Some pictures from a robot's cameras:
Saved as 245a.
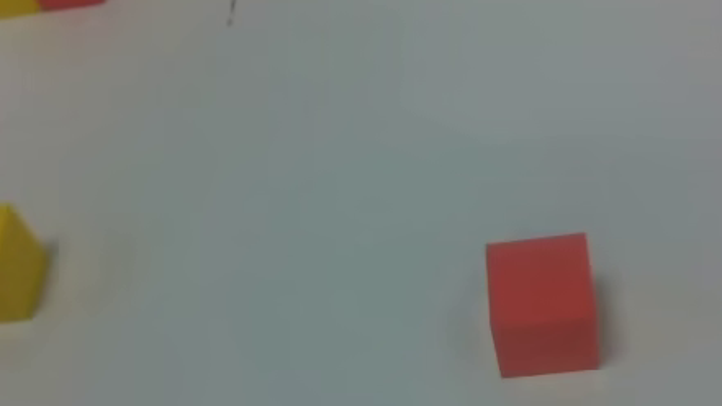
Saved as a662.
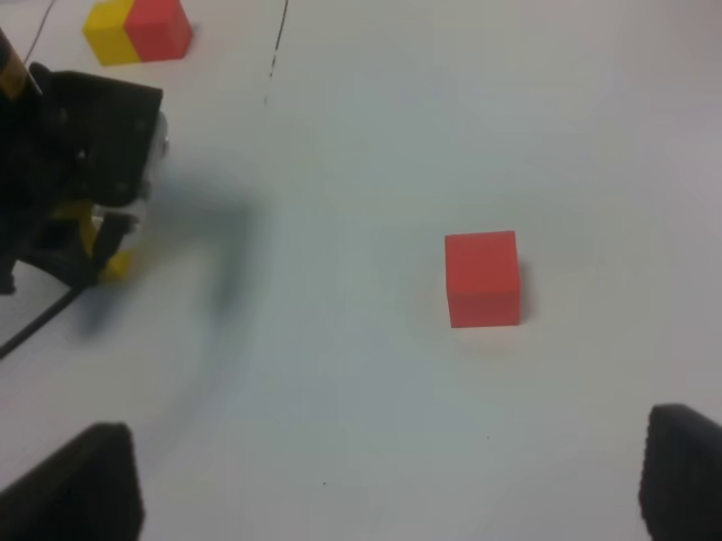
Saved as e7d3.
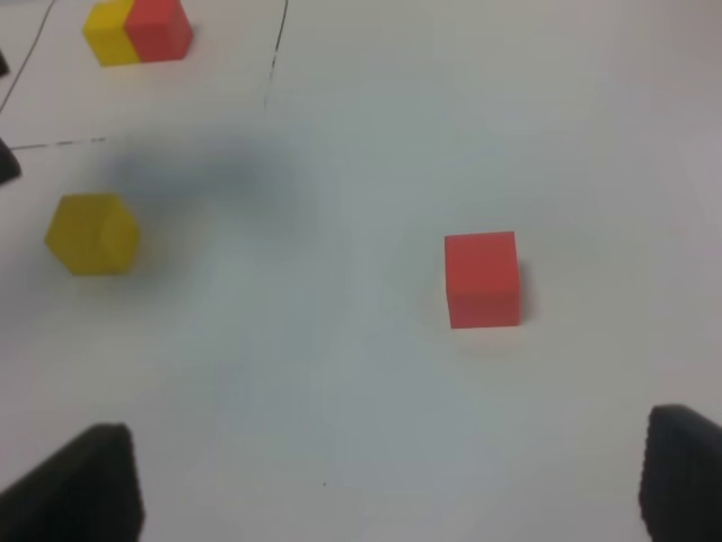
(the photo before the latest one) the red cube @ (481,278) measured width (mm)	36
